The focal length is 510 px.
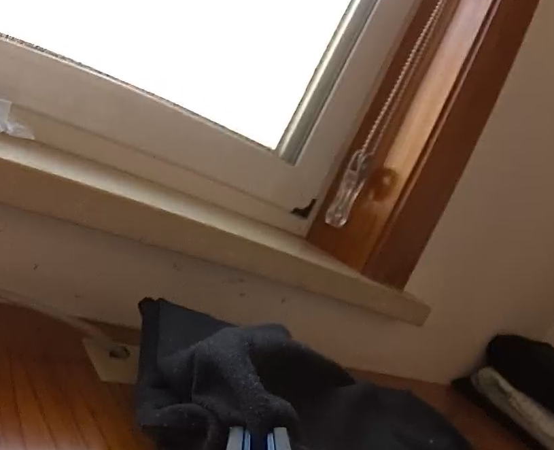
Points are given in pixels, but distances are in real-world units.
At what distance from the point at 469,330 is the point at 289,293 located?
1.329 ft

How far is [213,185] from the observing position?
53.8 centimetres

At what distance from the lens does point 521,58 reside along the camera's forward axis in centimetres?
60.0

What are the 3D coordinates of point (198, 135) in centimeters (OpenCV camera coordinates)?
(-7.8, -9.2, 50.8)

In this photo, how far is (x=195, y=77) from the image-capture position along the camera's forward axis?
50.8cm

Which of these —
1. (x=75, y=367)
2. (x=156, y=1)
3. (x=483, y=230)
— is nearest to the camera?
(x=75, y=367)

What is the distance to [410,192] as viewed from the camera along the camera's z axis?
54.6 cm

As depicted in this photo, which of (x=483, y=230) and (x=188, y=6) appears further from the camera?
(x=483, y=230)

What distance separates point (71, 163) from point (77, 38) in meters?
0.138

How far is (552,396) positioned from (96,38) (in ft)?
2.637

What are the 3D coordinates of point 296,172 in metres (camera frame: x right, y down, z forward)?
(0.023, -0.062, 0.593)

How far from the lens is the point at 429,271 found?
64.2 centimetres

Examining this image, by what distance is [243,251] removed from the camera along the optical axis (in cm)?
41.5

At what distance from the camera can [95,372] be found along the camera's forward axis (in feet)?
1.043

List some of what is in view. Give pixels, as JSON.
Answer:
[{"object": "window sill", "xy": [45, 151]}]

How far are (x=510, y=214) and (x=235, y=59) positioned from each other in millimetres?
462

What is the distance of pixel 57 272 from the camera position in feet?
1.196

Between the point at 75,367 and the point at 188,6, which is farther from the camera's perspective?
the point at 188,6
